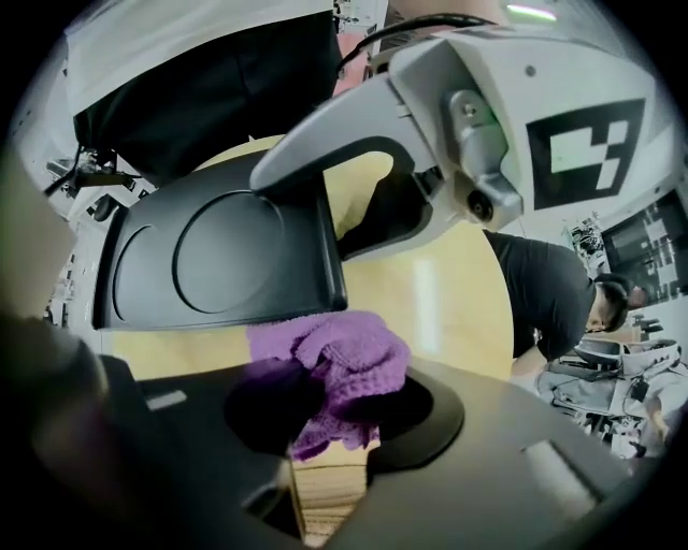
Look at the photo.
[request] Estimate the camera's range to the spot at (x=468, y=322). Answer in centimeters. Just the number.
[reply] 18.5
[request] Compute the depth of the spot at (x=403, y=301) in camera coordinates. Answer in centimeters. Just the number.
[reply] 18.5
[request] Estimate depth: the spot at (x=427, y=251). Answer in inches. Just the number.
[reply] 8.1
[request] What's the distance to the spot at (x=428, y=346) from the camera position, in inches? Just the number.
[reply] 6.8
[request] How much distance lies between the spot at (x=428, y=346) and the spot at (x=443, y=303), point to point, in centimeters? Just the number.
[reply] 5.8
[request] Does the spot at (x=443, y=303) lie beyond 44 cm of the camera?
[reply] no
